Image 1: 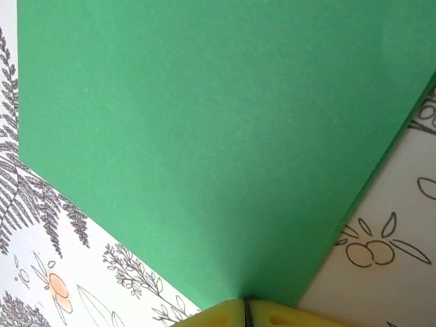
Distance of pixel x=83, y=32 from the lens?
3.6 in

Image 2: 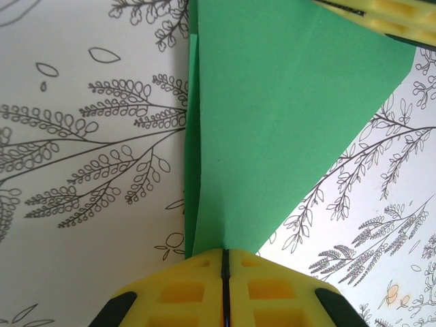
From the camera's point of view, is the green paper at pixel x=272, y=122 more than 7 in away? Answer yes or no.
No

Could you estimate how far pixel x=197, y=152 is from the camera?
3.3 in

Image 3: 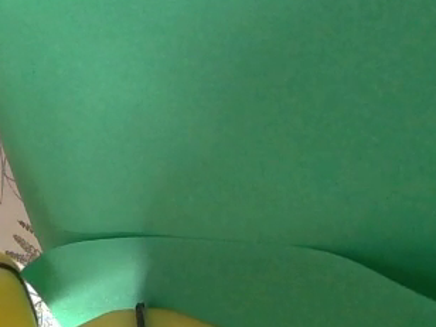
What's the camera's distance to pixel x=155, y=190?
3.2 in

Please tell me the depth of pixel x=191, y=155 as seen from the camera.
2.9 in

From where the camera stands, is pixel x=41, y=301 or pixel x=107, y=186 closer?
Pixel x=107, y=186

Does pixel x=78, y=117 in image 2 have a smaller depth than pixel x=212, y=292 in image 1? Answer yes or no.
Yes

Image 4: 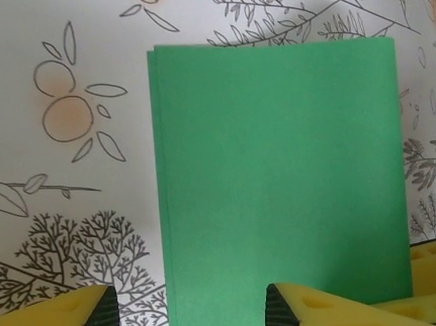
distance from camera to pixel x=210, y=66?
4.7 in

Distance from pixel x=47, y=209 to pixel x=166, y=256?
1.5 in

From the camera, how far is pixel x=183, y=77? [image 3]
2.7 in

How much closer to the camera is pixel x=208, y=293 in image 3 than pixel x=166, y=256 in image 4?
1.3 in

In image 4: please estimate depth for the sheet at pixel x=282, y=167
5.2 in

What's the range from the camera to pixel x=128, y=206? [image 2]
3.1 in

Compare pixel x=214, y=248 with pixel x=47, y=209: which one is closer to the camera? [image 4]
Pixel x=47, y=209

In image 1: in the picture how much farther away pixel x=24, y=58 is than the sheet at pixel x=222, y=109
1.3 in

